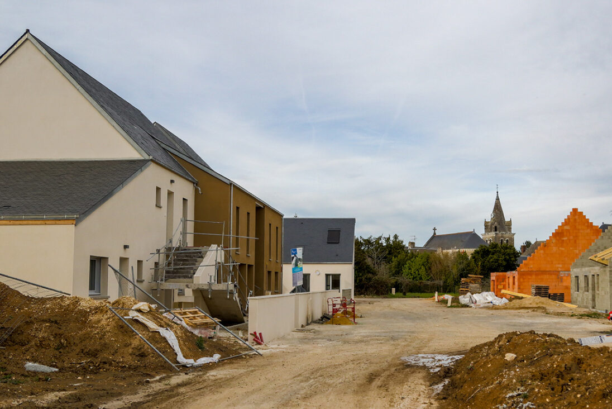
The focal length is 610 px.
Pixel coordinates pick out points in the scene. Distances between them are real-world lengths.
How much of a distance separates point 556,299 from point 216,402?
1500 inches

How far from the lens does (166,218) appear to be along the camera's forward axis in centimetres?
2175

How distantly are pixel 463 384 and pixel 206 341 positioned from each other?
6749 mm

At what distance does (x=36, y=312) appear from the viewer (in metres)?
12.2

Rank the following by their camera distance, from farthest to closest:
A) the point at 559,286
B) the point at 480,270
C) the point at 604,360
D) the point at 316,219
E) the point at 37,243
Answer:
1. the point at 480,270
2. the point at 316,219
3. the point at 559,286
4. the point at 37,243
5. the point at 604,360

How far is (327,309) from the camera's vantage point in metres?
28.7

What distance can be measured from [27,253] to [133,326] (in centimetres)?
442

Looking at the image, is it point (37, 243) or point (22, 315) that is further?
point (37, 243)

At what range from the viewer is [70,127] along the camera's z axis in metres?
19.9

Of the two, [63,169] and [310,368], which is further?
[63,169]

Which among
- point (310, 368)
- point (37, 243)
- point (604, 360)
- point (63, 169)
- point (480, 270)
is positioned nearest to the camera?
point (604, 360)

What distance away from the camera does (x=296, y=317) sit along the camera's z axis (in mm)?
20672

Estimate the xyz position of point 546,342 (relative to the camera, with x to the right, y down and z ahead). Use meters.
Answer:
(3.72, 2.13, 9.45)

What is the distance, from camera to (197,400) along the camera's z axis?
845 centimetres

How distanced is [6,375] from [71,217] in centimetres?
574

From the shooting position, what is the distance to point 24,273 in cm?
1498

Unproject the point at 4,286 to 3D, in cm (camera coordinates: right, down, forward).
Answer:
(-656, 178, 1327)

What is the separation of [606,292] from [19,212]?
2630cm

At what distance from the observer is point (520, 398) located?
709cm

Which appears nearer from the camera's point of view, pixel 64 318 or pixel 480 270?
pixel 64 318

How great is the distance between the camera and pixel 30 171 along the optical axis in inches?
737

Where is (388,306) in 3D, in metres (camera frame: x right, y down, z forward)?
(5.50, 6.81, 40.78)

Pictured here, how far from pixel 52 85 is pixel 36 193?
16.2 ft
